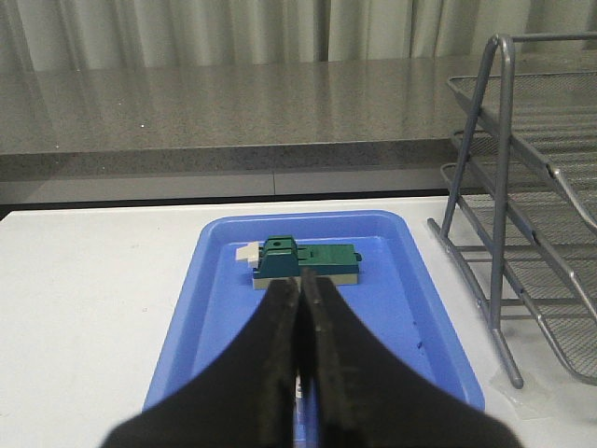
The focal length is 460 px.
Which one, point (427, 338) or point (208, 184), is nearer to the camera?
point (427, 338)

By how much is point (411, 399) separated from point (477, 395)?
1.093 feet

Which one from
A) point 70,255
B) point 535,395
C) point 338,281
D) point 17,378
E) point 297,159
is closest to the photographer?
point 535,395

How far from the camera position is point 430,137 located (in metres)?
0.66

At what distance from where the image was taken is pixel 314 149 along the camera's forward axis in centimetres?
66.4

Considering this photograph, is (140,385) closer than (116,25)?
Yes

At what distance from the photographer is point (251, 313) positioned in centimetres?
48.3

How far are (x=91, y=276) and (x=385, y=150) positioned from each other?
42.4 centimetres

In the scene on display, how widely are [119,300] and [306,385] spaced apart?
471mm

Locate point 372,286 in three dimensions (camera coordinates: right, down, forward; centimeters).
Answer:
(8.2, 9.2, 51.1)

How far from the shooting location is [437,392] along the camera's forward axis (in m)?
0.07

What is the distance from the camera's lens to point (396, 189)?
702 millimetres

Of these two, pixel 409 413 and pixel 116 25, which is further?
pixel 116 25

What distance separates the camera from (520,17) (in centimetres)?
120.1

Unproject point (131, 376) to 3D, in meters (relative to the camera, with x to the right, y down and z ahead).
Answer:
(-0.153, 0.157, 0.418)

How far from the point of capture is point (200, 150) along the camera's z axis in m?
0.66

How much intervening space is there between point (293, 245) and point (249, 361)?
43.1 centimetres

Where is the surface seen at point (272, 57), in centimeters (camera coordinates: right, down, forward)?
(-6.4, -35.0, 110.2)

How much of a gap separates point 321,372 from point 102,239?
617mm

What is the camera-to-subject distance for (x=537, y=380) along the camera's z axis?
15.71 inches

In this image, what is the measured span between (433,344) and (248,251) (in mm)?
216

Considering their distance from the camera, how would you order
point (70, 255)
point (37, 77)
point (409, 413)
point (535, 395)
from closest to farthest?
point (409, 413)
point (535, 395)
point (70, 255)
point (37, 77)

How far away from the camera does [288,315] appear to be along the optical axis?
0.10 m
